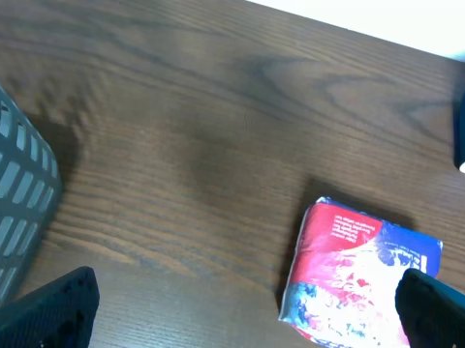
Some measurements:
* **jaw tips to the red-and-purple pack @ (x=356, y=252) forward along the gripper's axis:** 151 mm
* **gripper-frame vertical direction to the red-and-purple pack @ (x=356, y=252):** down
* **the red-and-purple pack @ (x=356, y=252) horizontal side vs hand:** right
